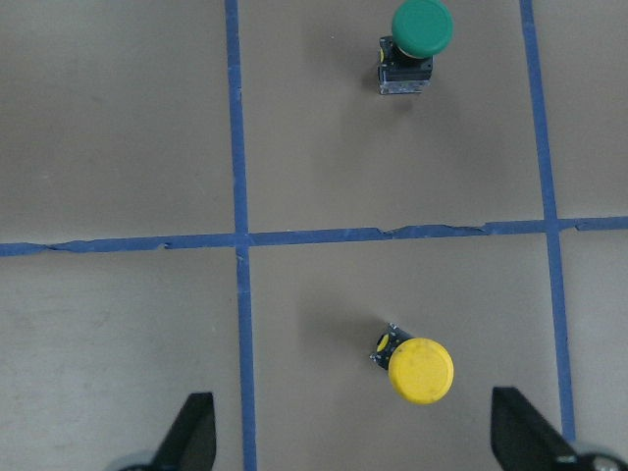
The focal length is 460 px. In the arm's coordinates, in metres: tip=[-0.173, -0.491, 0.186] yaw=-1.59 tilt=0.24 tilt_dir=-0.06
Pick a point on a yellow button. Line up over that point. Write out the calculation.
Yellow button: at (422, 365)
Where the gripper would land: (331, 344)
Gap right in the image ≈ 0.048 m
Gap up in the image ≈ -0.003 m
Image right, in the arm's axes = (cos(yaw), sin(yaw)) = (cos(-1.59), sin(-1.59)) = (-0.019, -1.000)
Image up, in the arm's axes = (-sin(yaw), cos(yaw)) = (1.000, -0.019)
Move = gap right × image right + gap up × image up = 0.048 × (-0.019, -1.000) + (-0.003) × (1.000, -0.019) = (-0.004, -0.048) m
Goal = tip + move = (-0.173, -0.491) + (-0.004, -0.048) = (-0.177, -0.539) m
Distance to move = √((-0.004)² + (-0.048)²) = 0.048 m
Already lined up (within 0.02 m)? 0.048 ≥ 0.02, so no
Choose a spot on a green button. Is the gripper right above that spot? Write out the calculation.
Green button: at (422, 22)
Where the gripper would land: (331, 344)
Gap right in the image ≈ 0.058 m
Gap up in the image ≈ 0.203 m
Image right, in the arm's axes = (cos(yaw), sin(yaw)) = (cos(-1.59), sin(-1.59)) = (-0.019, -1.000)
Image up, in the arm's axes = (-sin(yaw), cos(yaw)) = (1.000, -0.019)
Move = gap right × image right + gap up × image up = 0.058 × (-0.019, -1.000) + 0.203 × (1.000, -0.019) = (0.202, -0.062) m
Goal = tip + move = (-0.173, -0.491) + (0.202, -0.062) = (0.029, -0.553) m
Distance to move = √(0.202² + (-0.062)²) = 0.211 m
Lined up (within 0.02 m)? 0.211 ≥ 0.02, so no
